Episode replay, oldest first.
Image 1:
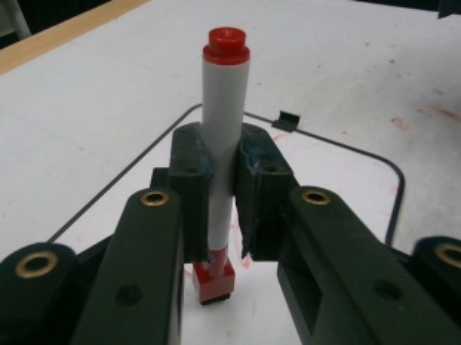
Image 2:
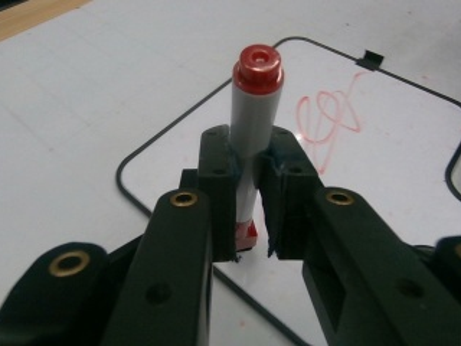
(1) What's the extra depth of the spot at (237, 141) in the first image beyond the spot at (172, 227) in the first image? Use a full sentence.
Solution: The spot at (237, 141) in the first image is 35 mm farther back.
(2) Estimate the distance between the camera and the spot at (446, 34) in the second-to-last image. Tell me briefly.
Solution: 377 mm, roughly.
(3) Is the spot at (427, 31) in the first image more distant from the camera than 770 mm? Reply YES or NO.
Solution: NO
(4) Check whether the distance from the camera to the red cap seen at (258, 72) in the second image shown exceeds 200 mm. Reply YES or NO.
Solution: NO
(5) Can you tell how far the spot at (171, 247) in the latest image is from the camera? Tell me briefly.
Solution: It's 61 mm away.
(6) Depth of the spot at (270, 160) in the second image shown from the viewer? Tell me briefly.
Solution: Around 97 mm.
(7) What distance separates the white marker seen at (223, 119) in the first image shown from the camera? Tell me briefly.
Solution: It's roughly 93 mm from the lens.
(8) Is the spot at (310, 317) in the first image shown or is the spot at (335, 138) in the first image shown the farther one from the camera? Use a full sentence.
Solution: It would be the spot at (335, 138) in the first image shown.
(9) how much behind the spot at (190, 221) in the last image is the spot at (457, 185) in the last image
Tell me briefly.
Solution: Estimated 121 mm.
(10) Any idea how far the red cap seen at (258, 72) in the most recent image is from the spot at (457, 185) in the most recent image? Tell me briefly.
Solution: That's roughly 174 mm.
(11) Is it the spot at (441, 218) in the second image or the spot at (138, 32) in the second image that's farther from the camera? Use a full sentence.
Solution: My answer is the spot at (138, 32) in the second image.
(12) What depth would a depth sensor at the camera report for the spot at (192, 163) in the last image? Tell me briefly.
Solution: 197 mm.
